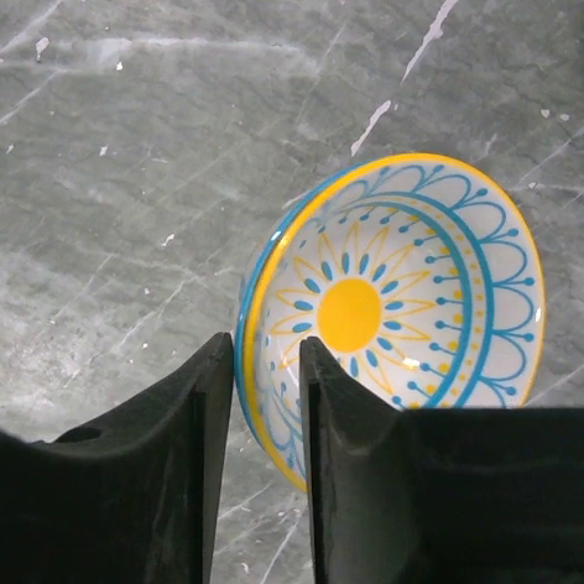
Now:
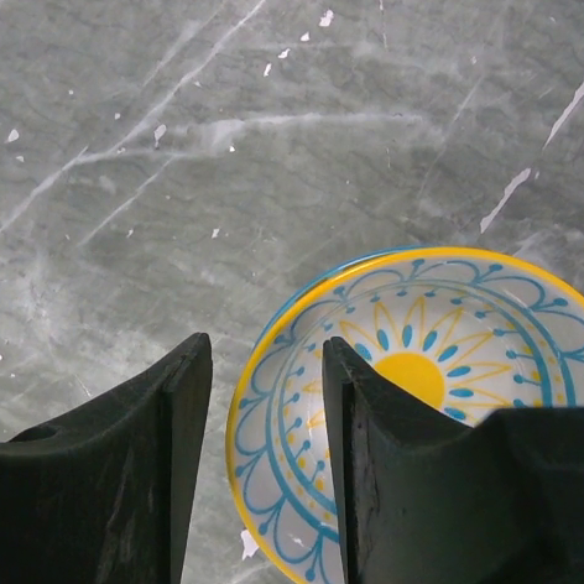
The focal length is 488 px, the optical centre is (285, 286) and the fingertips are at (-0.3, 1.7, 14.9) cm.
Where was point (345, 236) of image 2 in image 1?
[231, 157]
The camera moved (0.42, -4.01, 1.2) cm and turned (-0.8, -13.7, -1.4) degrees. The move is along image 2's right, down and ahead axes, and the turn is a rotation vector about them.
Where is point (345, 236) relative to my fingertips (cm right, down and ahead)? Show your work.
Match in image 1: (231, 157)
Lens distortion: small
With the camera's turn undone = (231, 157) rotated by (0.8, 13.7, 1.4) degrees = (352, 149)
Shift in y = 149 - 236 = -87 px
Pixels from centre = 149 - 286 = -137 px
Depth = (focal length * move down - pixels from centre * move ahead) / shift = (488 * (-4.01) - (-137) * 1.2) / (-87) = (-1956.88 - (-164.4)) / (-87) = -1792.48 / (-87) = 20.6 cm
Right of the camera = (x - centre x) * depth / focal length = (345 - 285) * 20.6 / 488 = 2.5 cm
Down from the camera = (y - centre y) * depth / focal length = (236 - 286) * 20.6 / 488 = -2.1 cm
From the fingertips = (right, down, depth) - fingertips = (2.5, -2.1, 20.6) - (-0.3, 1.7, 14.9) = (2.8, -3.8, 5.7) cm
Between the fingers? no
